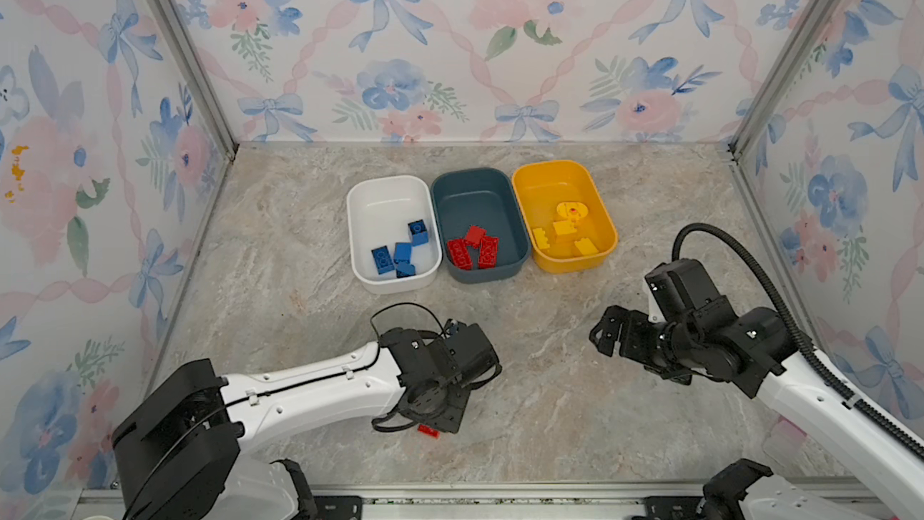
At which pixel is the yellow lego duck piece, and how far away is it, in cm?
(569, 214), 107.0 cm
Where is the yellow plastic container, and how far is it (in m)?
(568, 224), 1.052 m
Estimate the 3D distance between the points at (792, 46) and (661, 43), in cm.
24.8
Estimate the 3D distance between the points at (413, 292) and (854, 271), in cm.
77.0
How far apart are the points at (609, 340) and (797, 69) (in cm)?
74.0
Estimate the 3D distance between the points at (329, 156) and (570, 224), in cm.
55.7
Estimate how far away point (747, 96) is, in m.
1.164
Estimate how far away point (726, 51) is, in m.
1.079
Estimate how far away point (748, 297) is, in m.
0.991
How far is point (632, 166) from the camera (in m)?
1.204
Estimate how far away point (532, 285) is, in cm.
100.6
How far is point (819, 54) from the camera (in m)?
1.014
